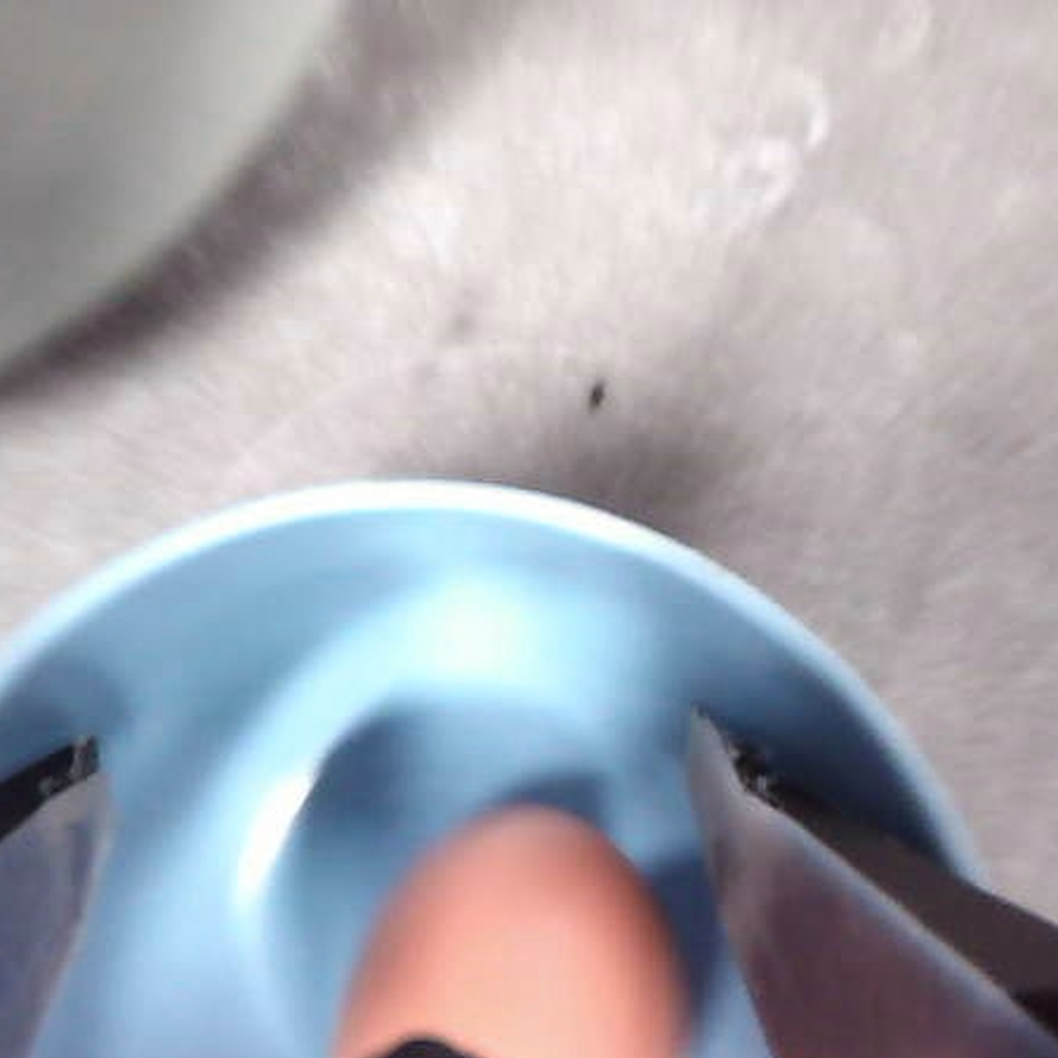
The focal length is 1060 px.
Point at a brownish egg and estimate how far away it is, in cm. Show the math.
Location: (521, 969)
Edges: (370, 936), (684, 999)
Size in pixels = √((684 - 370)² + (999 - 936)²) = 320 px
Actual size ≈ 3.7 cm
Distance = focal length × actual size / size in pixels = 1060 × 3.7 / 320 = 12.3 cm
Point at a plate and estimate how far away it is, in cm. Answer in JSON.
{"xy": [177, 708], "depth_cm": 13.8}
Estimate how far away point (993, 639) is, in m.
0.164
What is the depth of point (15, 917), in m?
0.103
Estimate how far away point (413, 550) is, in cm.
12.3
